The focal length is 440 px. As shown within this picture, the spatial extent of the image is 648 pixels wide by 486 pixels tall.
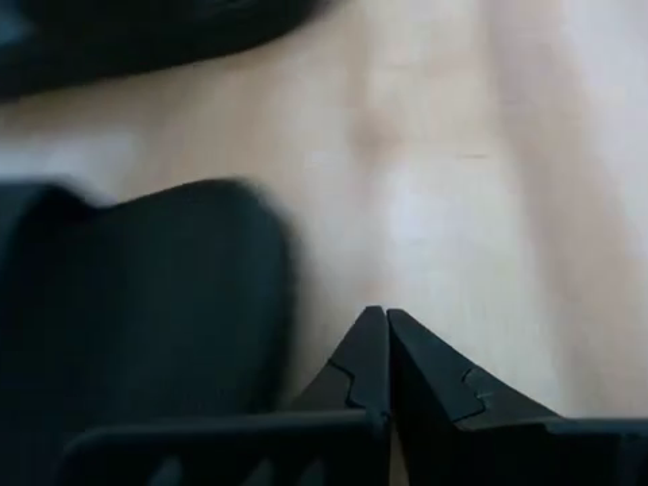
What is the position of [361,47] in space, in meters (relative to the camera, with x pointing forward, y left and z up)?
(0.163, -0.014, 0.073)

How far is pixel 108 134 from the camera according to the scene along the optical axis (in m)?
0.182

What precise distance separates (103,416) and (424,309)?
0.077 metres

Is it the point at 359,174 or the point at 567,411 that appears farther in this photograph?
the point at 359,174

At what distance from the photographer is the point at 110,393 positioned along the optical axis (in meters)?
0.099

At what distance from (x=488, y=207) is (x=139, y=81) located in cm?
16.1

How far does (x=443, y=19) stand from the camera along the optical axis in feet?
0.525

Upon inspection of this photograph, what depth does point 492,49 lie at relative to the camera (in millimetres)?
145

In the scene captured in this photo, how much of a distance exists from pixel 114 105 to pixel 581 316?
193 millimetres

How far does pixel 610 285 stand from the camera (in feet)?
0.319

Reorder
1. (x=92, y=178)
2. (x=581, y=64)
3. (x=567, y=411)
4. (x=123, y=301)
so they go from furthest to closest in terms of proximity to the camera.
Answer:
(x=92, y=178) > (x=581, y=64) > (x=123, y=301) > (x=567, y=411)

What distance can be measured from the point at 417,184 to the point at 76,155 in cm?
13.9

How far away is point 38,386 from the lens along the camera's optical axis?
0.101m

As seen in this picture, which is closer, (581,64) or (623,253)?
(623,253)

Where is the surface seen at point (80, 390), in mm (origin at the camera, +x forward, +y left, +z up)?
(101, 55, -33)

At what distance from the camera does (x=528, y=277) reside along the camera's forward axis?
0.342 ft

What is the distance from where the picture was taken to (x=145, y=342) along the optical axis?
0.104 metres

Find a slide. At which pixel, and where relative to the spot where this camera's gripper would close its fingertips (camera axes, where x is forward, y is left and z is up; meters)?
(88, 324), offset (0.000, 0.073, 0.000)
